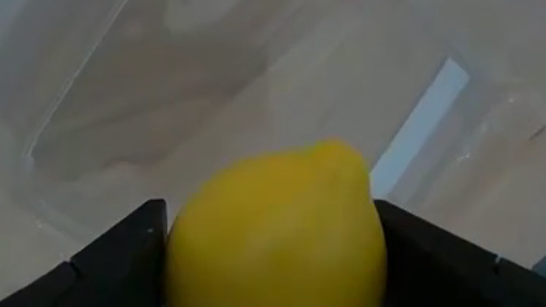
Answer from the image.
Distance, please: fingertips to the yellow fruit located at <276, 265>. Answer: That's about 2.6 centimeters.
